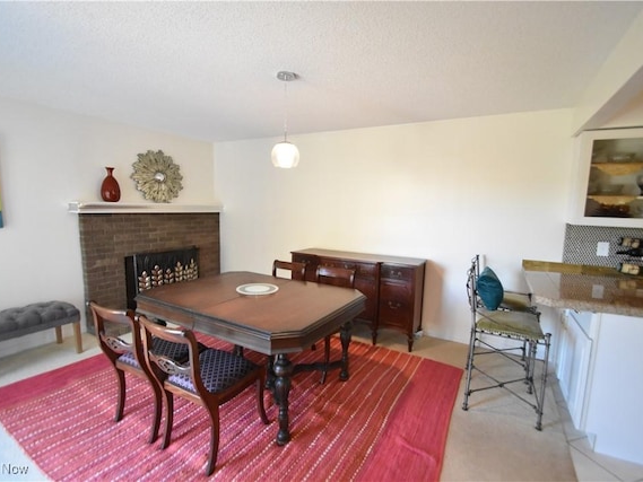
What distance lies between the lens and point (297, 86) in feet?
7.92

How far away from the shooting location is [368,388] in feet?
8.08

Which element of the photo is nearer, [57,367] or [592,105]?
[592,105]

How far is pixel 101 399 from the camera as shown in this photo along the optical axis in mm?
2300

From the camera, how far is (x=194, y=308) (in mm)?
2022

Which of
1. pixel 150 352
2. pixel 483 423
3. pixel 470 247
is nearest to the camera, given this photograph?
pixel 150 352

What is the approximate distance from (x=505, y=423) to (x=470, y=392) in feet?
0.94

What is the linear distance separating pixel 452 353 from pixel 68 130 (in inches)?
175

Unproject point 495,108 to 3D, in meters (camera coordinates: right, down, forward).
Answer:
(1.56, -1.18, 2.81)

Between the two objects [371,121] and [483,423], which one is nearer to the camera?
[483,423]

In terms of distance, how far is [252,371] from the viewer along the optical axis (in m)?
1.90

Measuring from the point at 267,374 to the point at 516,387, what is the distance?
197cm

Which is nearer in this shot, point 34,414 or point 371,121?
point 34,414

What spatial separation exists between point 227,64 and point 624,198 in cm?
305

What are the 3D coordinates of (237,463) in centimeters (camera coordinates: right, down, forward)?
(-46, 122, 174)

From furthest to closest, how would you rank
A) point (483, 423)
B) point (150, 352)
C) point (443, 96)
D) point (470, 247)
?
point (470, 247)
point (443, 96)
point (483, 423)
point (150, 352)

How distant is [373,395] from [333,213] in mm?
2167

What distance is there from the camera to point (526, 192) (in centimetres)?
292

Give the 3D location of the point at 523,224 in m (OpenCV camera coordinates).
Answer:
(1.91, -0.16, 2.95)

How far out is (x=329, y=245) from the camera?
3987 mm

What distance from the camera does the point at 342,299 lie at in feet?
7.30

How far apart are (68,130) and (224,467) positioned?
11.4 ft

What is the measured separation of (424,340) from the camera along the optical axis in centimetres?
336
